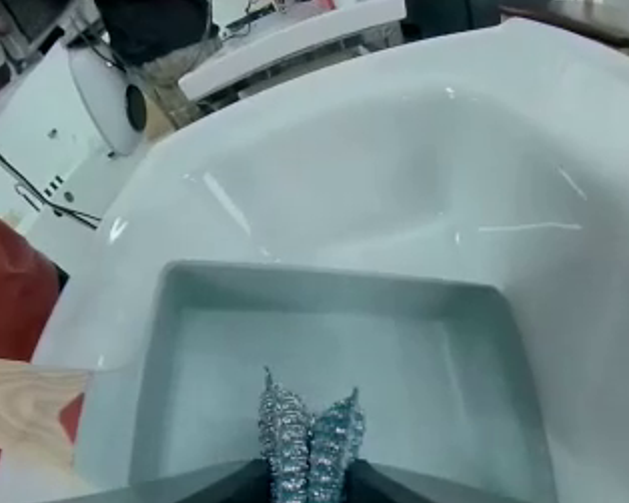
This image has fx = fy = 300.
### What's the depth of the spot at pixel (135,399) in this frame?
9.6 centimeters.

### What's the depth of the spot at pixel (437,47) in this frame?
24.9 centimeters.

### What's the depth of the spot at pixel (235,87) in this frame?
60.1 centimeters.

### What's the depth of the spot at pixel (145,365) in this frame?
10.7 centimeters.

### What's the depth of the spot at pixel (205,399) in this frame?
12.6 centimeters.

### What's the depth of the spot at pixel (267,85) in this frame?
62.1 centimeters.

